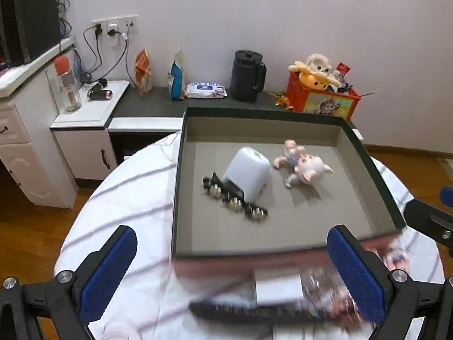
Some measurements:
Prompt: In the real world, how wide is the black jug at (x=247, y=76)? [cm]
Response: about 15.5 centimetres

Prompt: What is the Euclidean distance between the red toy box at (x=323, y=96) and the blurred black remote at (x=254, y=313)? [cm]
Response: about 98.1 centimetres

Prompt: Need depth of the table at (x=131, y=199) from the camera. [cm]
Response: about 27.9 centimetres

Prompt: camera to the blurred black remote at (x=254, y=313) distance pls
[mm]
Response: about 174 millimetres

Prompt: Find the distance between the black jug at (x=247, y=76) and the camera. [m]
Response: about 0.974 metres

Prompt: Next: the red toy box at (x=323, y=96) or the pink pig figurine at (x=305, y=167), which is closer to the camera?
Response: the pink pig figurine

